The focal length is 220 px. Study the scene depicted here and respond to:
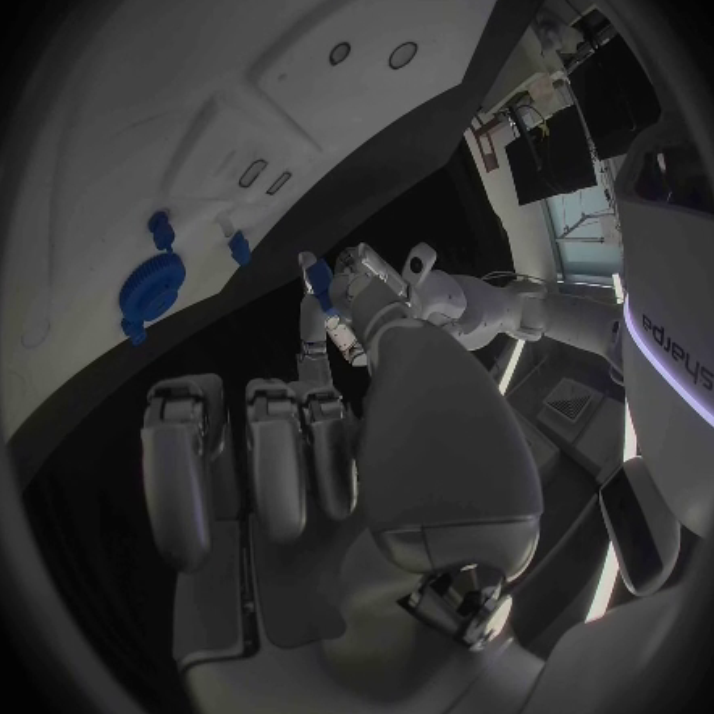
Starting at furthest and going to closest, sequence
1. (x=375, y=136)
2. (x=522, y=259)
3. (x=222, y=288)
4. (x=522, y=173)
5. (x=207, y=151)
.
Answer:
(x=522, y=259) > (x=522, y=173) > (x=222, y=288) > (x=375, y=136) > (x=207, y=151)

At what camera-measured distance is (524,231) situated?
86.43 inches

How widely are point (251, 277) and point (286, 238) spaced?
0.318 feet

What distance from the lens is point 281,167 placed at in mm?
136

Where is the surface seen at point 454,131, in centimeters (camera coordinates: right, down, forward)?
(17.1, -32.0, 28.1)

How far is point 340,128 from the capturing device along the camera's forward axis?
136 mm

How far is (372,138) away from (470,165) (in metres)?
1.623

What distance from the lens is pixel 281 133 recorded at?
0.105m

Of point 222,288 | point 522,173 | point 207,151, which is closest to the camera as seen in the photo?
point 207,151

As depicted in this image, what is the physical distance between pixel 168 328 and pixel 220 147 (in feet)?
0.833

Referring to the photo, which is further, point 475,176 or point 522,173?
point 475,176

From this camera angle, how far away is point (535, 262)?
7.549ft

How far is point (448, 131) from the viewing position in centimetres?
27.0

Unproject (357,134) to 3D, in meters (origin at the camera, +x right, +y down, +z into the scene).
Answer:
(0.000, -0.166, 0.162)

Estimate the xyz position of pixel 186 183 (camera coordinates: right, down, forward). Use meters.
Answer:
(-0.092, -0.075, 0.081)

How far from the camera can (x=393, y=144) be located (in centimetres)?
23.2

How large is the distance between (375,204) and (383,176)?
0.583 ft

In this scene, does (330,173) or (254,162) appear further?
(330,173)

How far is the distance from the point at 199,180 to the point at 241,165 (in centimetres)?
2.8

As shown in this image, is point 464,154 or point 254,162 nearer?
point 254,162

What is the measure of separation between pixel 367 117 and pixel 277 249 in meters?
0.240

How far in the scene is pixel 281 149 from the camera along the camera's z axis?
0.118 metres

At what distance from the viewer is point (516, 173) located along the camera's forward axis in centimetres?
94.5
